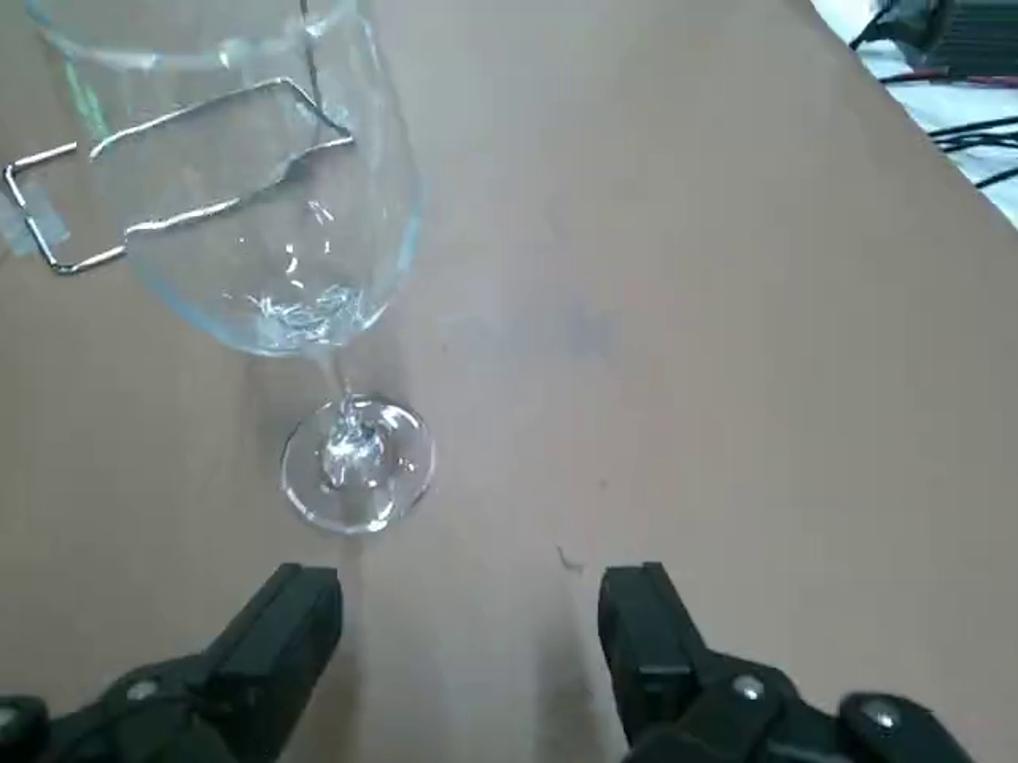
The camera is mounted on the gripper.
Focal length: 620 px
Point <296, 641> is 134 mm above the table.
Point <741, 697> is 150 mm above the table.
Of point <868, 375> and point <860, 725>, point <860, 725> is higher.
